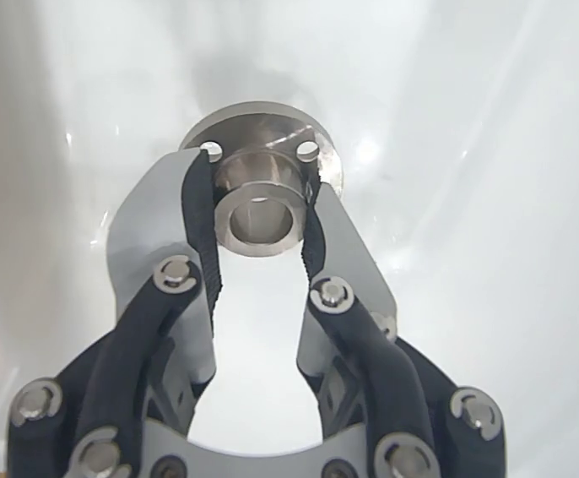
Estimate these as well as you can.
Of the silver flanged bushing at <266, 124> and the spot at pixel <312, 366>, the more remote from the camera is the silver flanged bushing at <266, 124>.
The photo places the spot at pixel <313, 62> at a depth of 0.147 m.
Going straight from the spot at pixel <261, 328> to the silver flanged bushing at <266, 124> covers 0.158 m.
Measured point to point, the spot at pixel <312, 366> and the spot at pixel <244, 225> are 0.055 m apart.
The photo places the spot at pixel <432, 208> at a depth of 0.202 m.
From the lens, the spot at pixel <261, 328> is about 0.254 m away.
